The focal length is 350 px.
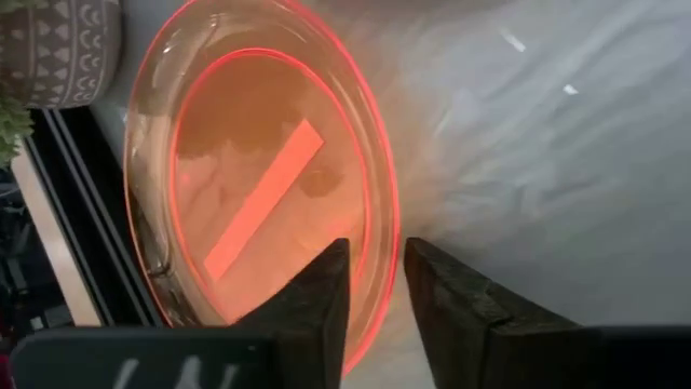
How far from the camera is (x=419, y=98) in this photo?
103mm

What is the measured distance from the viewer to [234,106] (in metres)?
0.141

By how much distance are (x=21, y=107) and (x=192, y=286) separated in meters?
0.114

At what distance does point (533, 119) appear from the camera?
87 mm

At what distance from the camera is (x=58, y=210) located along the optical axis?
0.216 meters

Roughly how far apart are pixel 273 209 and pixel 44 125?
205 millimetres

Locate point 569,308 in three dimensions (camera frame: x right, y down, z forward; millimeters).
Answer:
(56, 28, 88)

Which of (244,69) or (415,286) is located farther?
(244,69)

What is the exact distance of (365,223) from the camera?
11.3cm

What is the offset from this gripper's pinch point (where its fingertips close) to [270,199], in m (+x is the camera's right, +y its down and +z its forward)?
(-0.040, -0.019, 0.026)

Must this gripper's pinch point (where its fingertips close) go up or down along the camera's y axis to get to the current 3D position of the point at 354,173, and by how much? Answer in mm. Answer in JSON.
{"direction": "up", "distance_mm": 27}

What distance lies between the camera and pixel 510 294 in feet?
0.228

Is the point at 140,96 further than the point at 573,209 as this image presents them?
Yes

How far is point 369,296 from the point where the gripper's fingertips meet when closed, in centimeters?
1.5

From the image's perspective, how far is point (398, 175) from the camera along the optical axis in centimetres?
10.5

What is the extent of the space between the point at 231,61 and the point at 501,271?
123 mm

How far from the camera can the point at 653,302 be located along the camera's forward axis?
0.258ft

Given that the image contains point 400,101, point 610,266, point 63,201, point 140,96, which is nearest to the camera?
point 610,266

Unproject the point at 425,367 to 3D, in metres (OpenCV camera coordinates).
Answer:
(0.025, 0.055, 0.113)

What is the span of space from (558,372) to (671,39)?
7.4 cm

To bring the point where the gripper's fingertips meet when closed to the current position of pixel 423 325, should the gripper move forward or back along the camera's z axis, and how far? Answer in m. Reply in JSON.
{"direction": "back", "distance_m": 0.018}

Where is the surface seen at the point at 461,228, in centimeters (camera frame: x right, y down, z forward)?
(3.3, 0.9, 10.1)

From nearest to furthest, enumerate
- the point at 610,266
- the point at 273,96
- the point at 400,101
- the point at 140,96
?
the point at 610,266 < the point at 400,101 < the point at 273,96 < the point at 140,96

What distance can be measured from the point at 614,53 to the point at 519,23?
22mm

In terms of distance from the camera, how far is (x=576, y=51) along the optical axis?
8.1cm

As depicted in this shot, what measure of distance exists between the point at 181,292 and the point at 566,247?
0.558 ft
